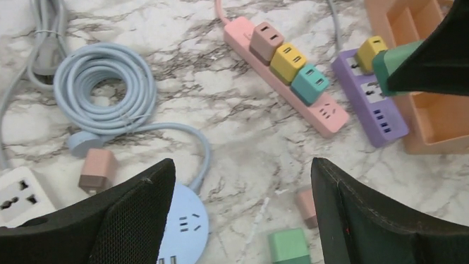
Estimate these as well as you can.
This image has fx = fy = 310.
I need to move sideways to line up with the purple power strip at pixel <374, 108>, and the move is 0.18 m to the right.
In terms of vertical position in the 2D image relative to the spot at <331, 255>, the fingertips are further up.
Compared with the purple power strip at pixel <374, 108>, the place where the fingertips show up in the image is lower.
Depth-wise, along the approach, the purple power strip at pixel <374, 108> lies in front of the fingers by 0.23 m.
